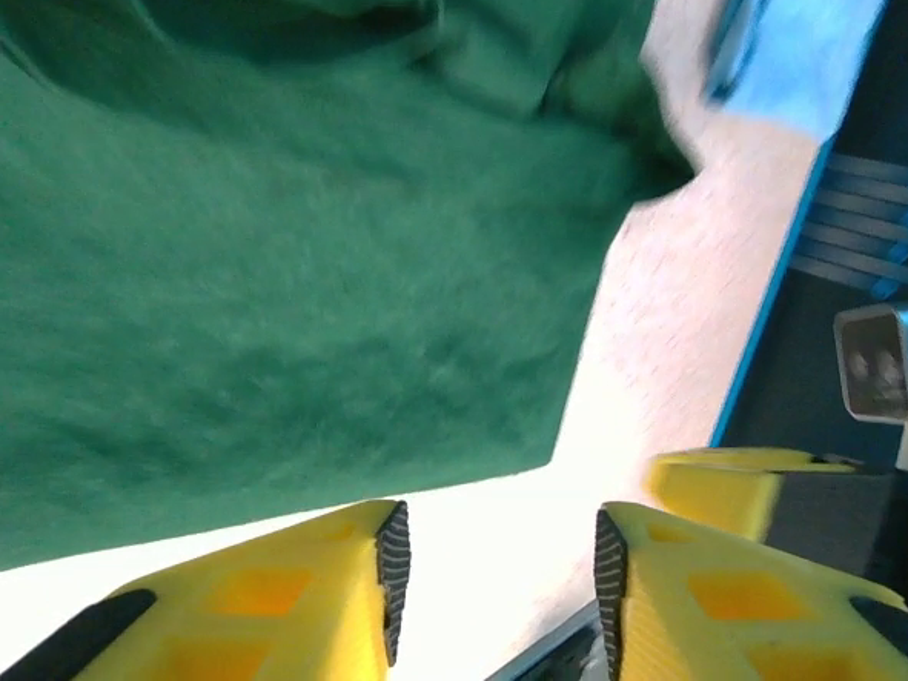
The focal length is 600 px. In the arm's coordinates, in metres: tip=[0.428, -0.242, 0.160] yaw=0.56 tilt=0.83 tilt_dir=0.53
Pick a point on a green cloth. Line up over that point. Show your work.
Green cloth: pixel (323, 182)
Spot straight below the gripper: (166, 282)
Error right in the image ≈ 0.052 m
Error up in the image ≈ 0.019 m
Image right, in the arm's axes = (cos(yaw), sin(yaw)) = (cos(0.56), sin(0.56)) = (0.847, 0.531)
Image up, in the arm's axes = (-sin(yaw), cos(yaw)) = (-0.531, 0.847)
Move = error right × image right + error up × image up = 0.052 × (0.847, 0.531) + 0.019 × (-0.531, 0.847) = (0.034, 0.044) m
Target = tip + move = (0.428, -0.242) + (0.034, 0.044) = (0.462, -0.198) m
Length of the move = √(0.034² + 0.044²) = 0.056 m
Lined up before moving (within 0.02 m)? 0.056 ≥ 0.02, so no
